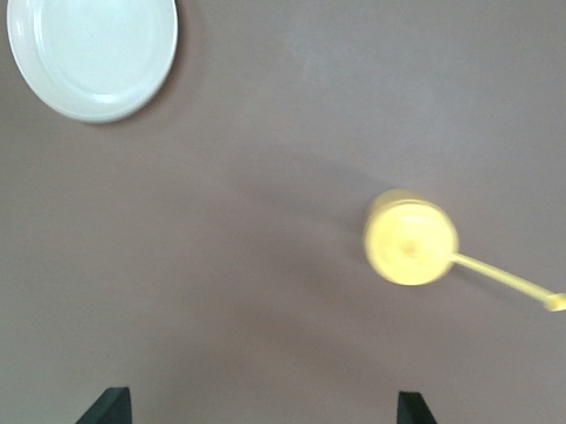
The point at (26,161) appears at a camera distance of 56.3 centimetres.
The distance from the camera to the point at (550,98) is 44.4 centimetres.
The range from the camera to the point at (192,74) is 51.1 centimetres.
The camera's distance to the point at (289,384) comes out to 53.2 centimetres.
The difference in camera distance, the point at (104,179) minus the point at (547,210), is 9.0 centimetres.
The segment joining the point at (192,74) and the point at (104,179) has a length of 16.3 centimetres.
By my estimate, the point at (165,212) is 53.5 centimetres from the camera.
